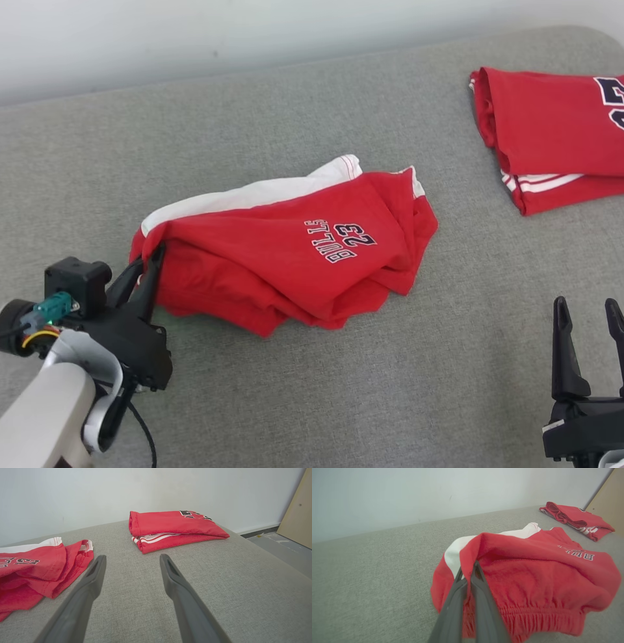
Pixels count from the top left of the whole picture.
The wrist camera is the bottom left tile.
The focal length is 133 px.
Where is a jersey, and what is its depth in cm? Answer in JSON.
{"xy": [173, 528], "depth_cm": 28.4}
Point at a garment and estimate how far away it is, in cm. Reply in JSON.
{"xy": [17, 574], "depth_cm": 19.0}
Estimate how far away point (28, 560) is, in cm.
21.0
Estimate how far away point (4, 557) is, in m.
0.215
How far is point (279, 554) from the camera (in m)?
0.692
